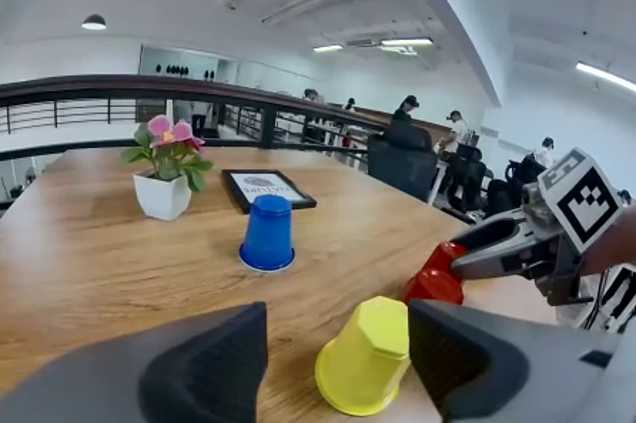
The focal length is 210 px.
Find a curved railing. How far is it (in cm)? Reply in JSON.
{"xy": [261, 107], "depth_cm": 85.5}
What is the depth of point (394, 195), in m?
0.663
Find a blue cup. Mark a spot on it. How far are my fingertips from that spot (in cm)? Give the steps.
Where the fingertips would meet: at (351, 298), depth: about 11.0 cm
Blue cup: at (265, 248), depth: about 24.1 cm
Ahead = object depth - fingertip depth = 24.1 - 11.0 = 13.1 cm
Right of the fingertips: about -9.0 cm
Down from the fingertips: about 0.4 cm
Straight-line distance = sqrt(ahead^2 + right^2 + down^2) = sqrt(13.1^2 + (-9.0)^2 + 0.4^2) = 15.9 cm
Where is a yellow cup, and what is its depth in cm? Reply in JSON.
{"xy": [360, 368], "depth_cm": 11.6}
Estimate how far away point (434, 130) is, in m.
4.171
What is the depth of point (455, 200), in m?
2.404
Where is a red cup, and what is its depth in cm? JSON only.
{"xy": [432, 284], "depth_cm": 17.3}
